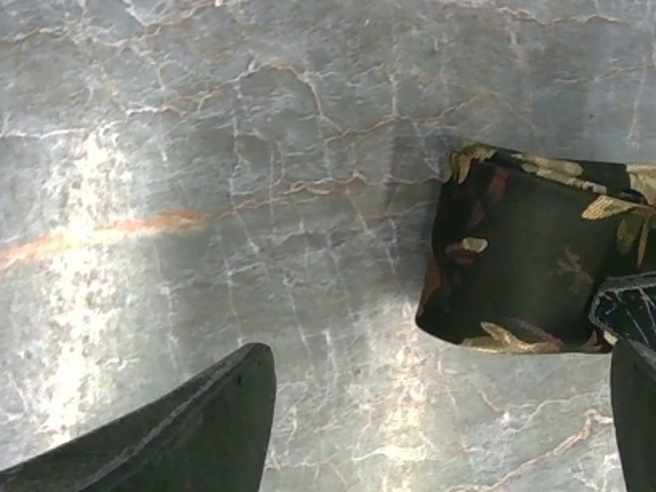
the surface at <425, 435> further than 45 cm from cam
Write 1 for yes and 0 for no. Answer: 0
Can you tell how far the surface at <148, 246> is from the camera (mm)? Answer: 214
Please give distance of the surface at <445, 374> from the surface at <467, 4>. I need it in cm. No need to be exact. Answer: 12
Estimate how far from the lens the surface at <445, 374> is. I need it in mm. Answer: 232
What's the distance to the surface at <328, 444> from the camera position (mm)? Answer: 229
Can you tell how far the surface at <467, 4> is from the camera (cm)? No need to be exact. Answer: 22
